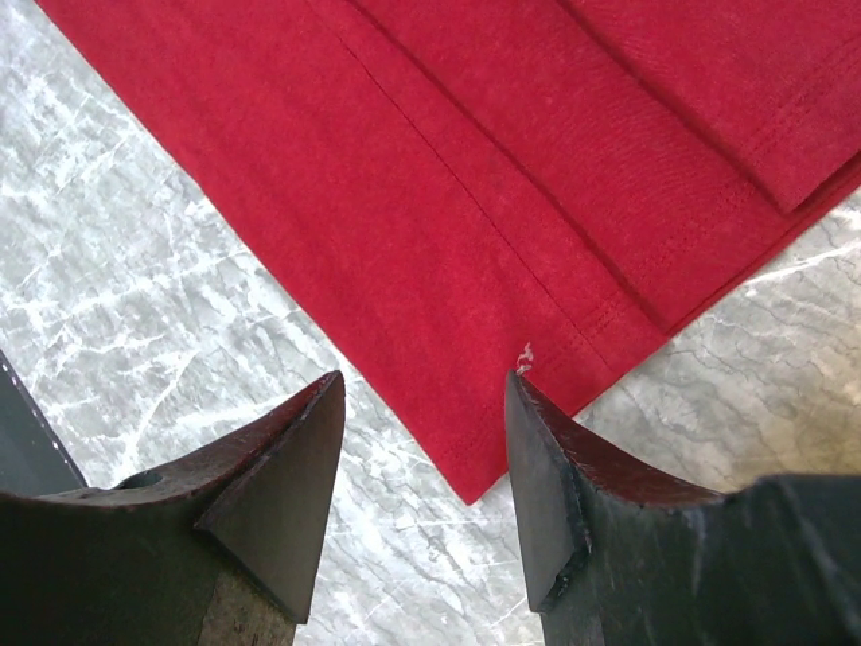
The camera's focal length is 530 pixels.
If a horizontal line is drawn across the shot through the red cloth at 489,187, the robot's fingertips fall below it.
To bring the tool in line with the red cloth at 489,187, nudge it right.
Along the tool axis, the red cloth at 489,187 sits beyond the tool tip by 9.0 cm.
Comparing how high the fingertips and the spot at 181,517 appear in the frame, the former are higher.
